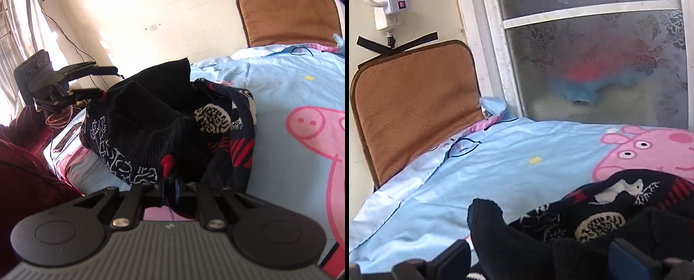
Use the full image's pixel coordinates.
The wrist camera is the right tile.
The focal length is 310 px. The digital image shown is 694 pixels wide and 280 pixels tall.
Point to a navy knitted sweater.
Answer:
(602, 216)

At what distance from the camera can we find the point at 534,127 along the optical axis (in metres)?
0.626

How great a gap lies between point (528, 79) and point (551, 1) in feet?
0.658

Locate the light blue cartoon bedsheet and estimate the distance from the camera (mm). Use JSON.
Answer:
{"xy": [475, 179], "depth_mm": 494}

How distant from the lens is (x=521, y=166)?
0.500 m

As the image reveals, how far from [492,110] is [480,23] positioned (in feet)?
0.724

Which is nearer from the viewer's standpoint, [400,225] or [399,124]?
[400,225]

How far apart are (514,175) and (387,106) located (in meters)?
0.275

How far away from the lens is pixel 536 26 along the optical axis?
684 mm

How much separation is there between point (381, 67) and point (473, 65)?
24.2cm

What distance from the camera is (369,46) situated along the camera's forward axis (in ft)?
1.735

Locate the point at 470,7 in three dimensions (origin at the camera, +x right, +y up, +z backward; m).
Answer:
(-0.127, 0.323, -0.693)

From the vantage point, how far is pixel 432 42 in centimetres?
64.9

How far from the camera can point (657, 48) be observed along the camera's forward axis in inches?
22.32

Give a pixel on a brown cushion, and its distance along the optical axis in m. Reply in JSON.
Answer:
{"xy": [413, 113], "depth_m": 0.581}

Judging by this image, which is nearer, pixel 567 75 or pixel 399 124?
pixel 399 124

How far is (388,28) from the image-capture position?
1.800ft

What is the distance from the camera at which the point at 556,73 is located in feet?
2.324

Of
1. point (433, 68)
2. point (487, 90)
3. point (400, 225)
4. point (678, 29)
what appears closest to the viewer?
point (400, 225)

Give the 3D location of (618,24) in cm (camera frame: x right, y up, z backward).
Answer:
(19.6, 24.5, -59.1)
